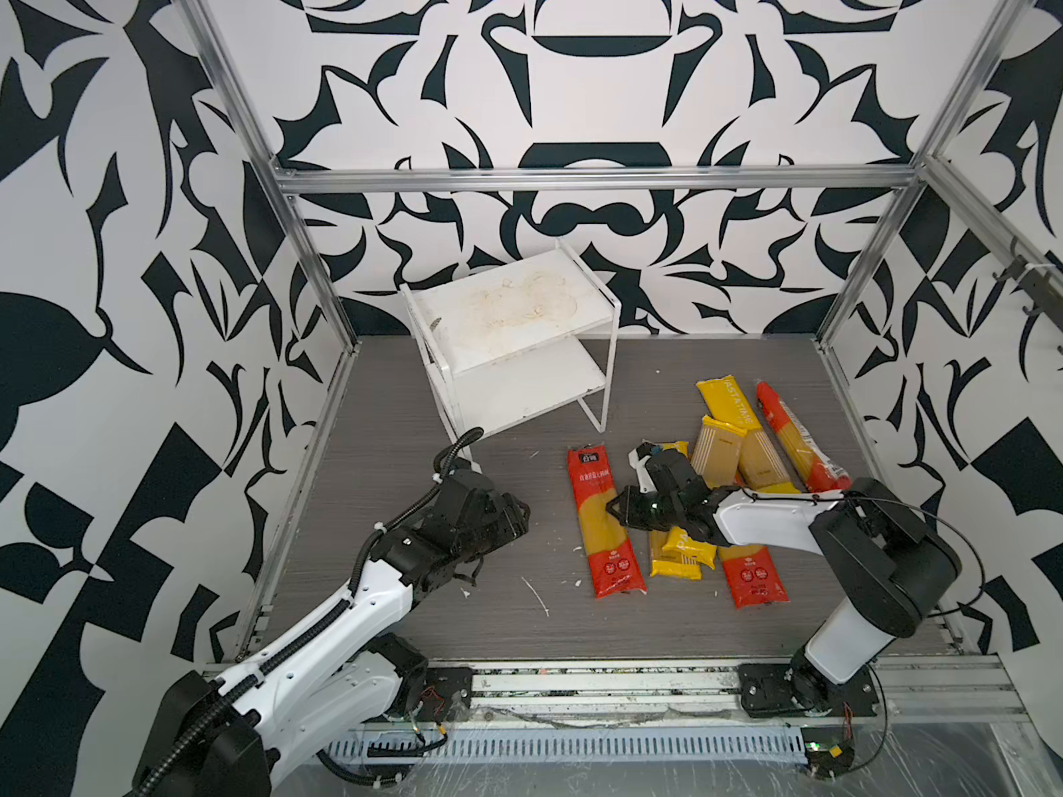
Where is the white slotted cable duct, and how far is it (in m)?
(517, 742), 0.721 m
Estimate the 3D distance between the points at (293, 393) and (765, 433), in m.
0.97
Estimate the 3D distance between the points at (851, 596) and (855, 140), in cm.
82.4
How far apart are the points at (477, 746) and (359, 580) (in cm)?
36.4
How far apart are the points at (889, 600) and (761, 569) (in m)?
0.41
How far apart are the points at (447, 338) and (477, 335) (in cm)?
4.6
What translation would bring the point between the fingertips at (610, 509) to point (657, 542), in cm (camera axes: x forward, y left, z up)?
-4.8, -7.8, -4.7
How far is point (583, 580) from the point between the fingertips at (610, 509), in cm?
13.6
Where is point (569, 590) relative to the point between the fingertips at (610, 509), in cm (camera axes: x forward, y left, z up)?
-7.2, 7.8, -12.0
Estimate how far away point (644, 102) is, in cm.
87.2
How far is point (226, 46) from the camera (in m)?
0.80
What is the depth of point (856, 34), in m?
0.79
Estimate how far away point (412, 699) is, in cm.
66.9
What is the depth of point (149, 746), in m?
0.42
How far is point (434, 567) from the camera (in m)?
0.58
